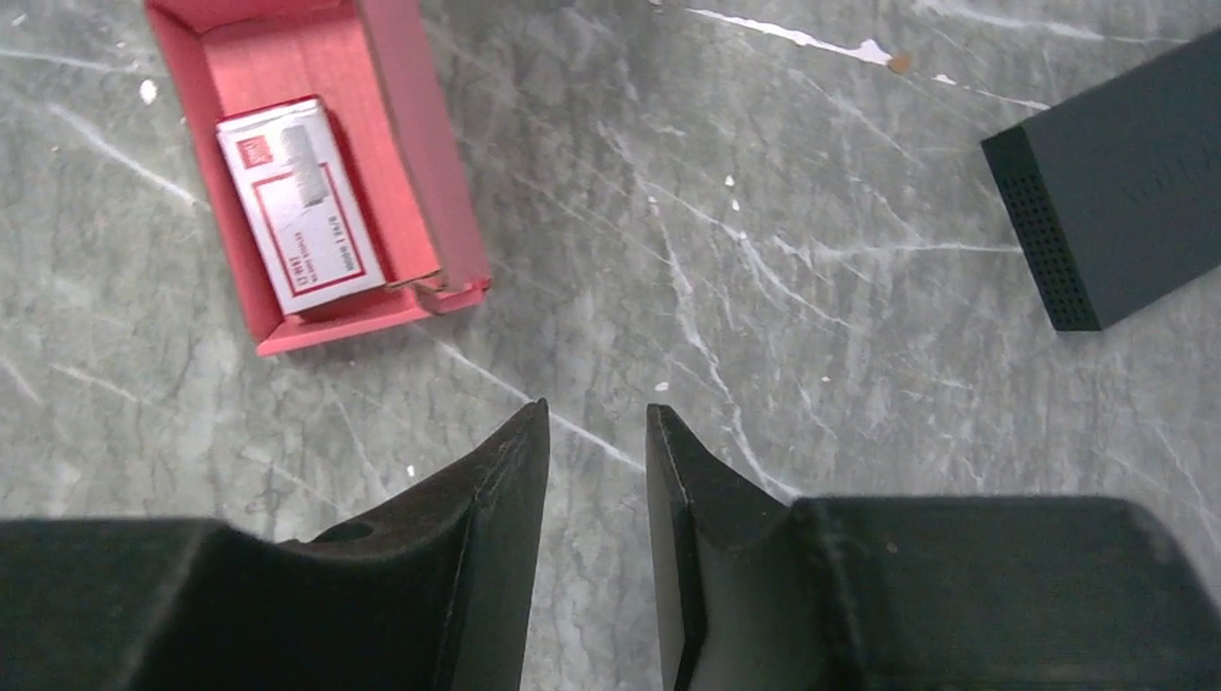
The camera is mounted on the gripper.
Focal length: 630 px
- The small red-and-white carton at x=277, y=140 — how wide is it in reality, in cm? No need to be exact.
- Roughly 4cm.
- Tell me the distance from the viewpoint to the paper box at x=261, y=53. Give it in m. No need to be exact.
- 0.23m.
